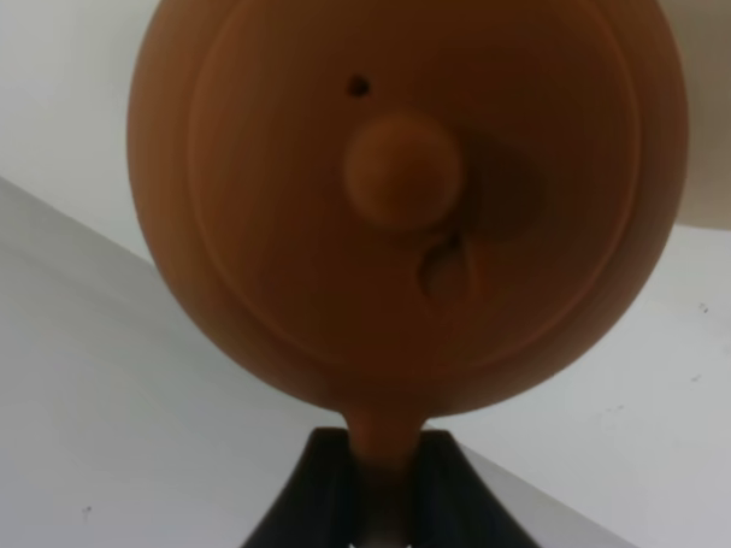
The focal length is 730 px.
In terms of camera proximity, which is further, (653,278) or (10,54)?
(10,54)

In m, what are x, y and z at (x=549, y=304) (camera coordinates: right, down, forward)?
(0.024, 0.004, 0.095)

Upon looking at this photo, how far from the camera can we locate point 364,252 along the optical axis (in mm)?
91

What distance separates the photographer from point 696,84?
0.593ft

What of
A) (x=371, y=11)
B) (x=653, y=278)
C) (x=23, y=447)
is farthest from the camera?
(x=23, y=447)

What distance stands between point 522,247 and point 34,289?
1.172ft

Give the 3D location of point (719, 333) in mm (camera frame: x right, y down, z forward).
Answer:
(122, 20, 253)

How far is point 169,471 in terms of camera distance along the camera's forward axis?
0.374 metres

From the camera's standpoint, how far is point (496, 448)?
0.391m

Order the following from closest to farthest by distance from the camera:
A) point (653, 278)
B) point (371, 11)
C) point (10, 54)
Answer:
point (371, 11) → point (653, 278) → point (10, 54)

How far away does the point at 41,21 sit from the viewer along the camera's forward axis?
0.261 m

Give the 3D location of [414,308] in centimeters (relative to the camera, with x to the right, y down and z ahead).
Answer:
(0.6, 0.4, 9.3)

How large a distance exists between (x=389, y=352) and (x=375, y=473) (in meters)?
0.018

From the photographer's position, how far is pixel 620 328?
0.272 metres

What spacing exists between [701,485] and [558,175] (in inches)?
11.90

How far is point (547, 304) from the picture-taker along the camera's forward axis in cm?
9.5

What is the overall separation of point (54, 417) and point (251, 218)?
32.0cm

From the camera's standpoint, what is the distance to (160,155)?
0.305 feet

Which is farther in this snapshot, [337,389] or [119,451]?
[119,451]

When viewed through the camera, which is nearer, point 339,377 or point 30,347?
point 339,377

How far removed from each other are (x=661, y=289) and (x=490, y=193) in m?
0.180

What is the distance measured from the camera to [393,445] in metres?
0.101
